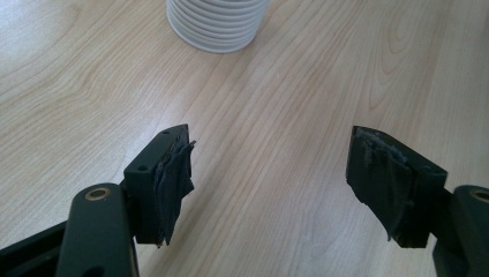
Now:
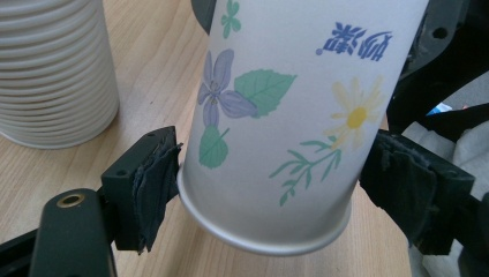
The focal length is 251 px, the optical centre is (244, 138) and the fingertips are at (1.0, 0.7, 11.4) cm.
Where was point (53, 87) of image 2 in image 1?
out of view
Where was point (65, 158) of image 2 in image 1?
[213, 60]
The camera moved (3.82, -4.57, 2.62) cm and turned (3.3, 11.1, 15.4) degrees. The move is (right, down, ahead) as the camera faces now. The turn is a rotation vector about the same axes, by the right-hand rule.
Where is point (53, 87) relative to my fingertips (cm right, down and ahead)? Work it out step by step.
Match in image 1: out of view, so can't triangulate
Depth by eye ≈ 11.3 cm
Right of the camera = (x − centre x) × depth / focal length = (53 − 244) × 11.3 / 251 = -8.6 cm
Down from the camera = (y − centre y) × depth / focal length = (87 − 138) × 11.3 / 251 = -2.3 cm
From the fingertips = (right, down, depth) − fingertips = (-8.6, -2.3, 11.3) − (1.0, 0.7, 11.4) = (-9.6, -3.0, -0.1) cm
If I closed now, would that point be between the fingertips? no
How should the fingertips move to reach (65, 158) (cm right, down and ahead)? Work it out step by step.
Match in image 1: (213, 60)
Lens distortion: small
Without the rotation = (213, 60) rotated by (-3.3, -11.1, -15.4) degrees = (144, 90)
Shift in x = 144 − 65 = 79 px
Pixels from centre = 144 − 244 = -100 px
Depth = (focal length × move right − pixels from centre × move ahead) / shift = (251 × 3.82 − (-100) × 2.62) / 79 = (958.82 − (-262)) / 79 = 1220.82 / 79 = 15.5 cm
Right of the camera = (x − centre x) × depth / focal length = (65 − 244) × 15.5 / 251 = -11.1 cm
Down from the camera = (y − centre y) × depth / focal length = (158 − 138) × 15.5 / 251 = 1.2 cm
From the fingertips = (right, down, depth) − fingertips = (-11.1, 1.2, 15.5) − (1.0, 0.7, 11.4) = (-12.1, 0.5, 4.1) cm
If I closed now, would that point be between the fingertips? no
